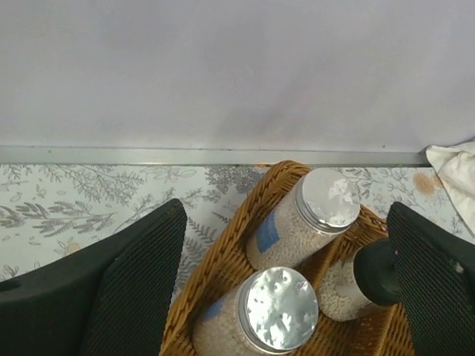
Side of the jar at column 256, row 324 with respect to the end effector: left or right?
left
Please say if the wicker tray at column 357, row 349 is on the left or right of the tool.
right
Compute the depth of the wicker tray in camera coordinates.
17.0 inches
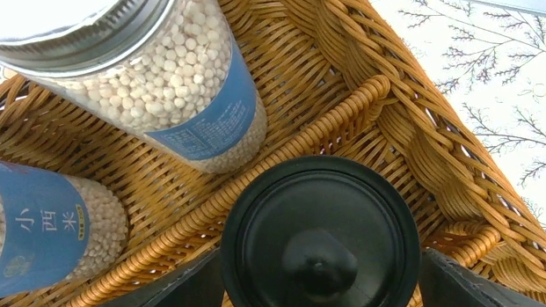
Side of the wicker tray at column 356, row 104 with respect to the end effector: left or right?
right
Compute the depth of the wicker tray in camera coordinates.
6.8 inches
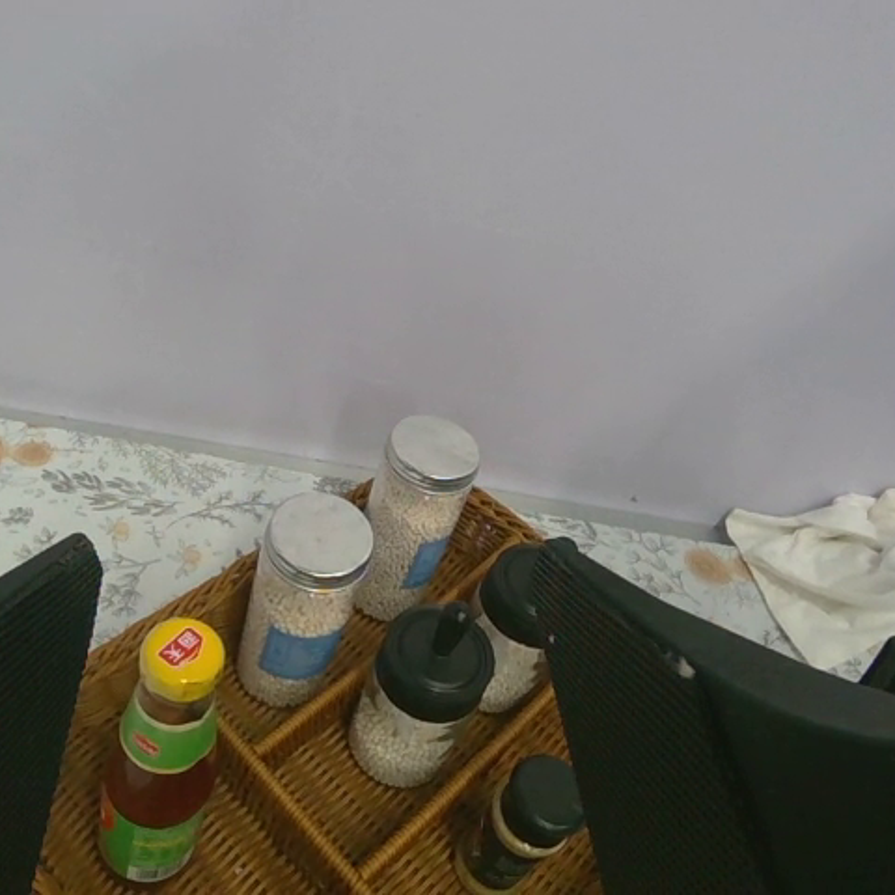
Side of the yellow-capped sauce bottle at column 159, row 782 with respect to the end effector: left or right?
left
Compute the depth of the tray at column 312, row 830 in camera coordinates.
16.1 inches
